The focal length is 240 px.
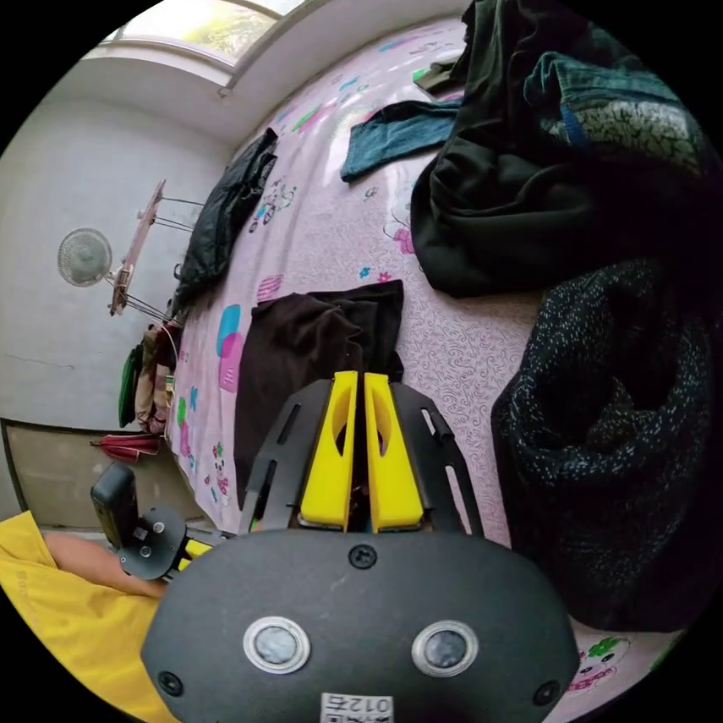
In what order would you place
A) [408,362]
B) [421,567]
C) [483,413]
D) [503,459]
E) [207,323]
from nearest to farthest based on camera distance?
[421,567] → [503,459] → [483,413] → [408,362] → [207,323]

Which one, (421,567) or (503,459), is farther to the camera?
(503,459)

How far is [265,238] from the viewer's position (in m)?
0.590

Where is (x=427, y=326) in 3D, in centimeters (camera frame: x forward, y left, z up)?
(26.3, -7.5, 3.9)

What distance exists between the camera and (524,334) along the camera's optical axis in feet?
0.650

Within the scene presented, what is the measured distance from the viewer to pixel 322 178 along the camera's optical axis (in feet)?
1.530

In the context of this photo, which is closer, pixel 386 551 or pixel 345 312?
pixel 386 551

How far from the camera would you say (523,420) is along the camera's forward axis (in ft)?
0.395

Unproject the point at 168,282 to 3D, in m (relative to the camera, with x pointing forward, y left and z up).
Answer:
(1.646, 1.726, 0.738)

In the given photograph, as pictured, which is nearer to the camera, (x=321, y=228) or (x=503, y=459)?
(x=503, y=459)

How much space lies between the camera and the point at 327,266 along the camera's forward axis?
1.262 ft

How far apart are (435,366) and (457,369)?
0.085 feet

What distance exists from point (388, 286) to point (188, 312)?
1334 millimetres

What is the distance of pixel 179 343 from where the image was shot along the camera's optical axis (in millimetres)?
1156

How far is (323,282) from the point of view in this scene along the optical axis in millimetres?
383

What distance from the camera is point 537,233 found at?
0.148 metres

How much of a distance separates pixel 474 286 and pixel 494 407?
0.390 feet

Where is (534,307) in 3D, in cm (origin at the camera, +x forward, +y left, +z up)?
(19.5, -16.9, 5.4)

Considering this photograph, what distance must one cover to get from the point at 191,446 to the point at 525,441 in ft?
3.474

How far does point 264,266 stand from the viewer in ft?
1.795

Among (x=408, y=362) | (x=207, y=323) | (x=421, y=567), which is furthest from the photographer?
(x=207, y=323)

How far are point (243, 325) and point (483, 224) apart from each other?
0.563 meters

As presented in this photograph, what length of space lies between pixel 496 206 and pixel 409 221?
13.0cm
